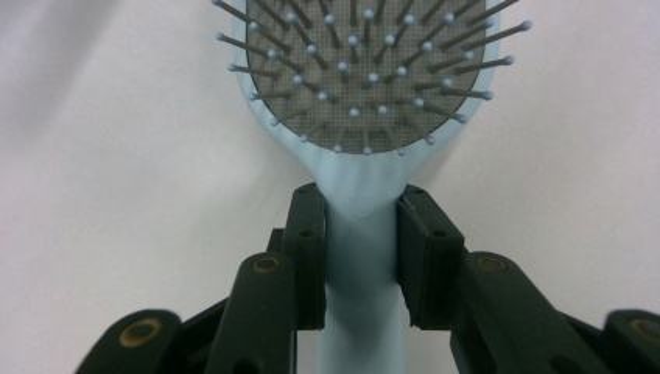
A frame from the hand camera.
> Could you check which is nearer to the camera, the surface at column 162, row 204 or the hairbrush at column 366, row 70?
Pretty sure it's the hairbrush at column 366, row 70.
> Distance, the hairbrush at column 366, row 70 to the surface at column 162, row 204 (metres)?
0.094 metres
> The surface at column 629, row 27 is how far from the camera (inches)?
Close to 5.1 inches.
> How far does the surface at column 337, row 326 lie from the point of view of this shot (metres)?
The camera is 0.090 metres from the surface at column 337, row 326.
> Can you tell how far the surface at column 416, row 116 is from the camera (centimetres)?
It's roughly 8.3 centimetres from the lens.
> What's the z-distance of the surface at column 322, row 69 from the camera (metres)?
The camera is 0.081 metres from the surface at column 322, row 69.
